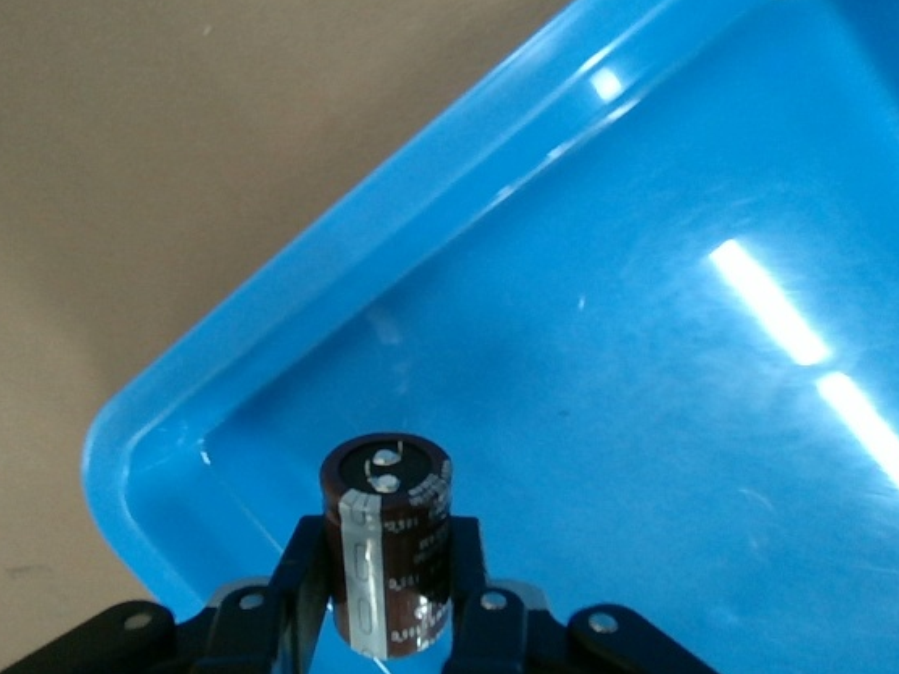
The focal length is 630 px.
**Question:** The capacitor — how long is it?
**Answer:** I make the capacitor about 5.0 cm.

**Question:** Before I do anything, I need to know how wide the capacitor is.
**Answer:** Somewhere near 2.6 cm.

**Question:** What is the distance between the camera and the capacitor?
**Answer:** The capacitor sits about 13.5 cm away.

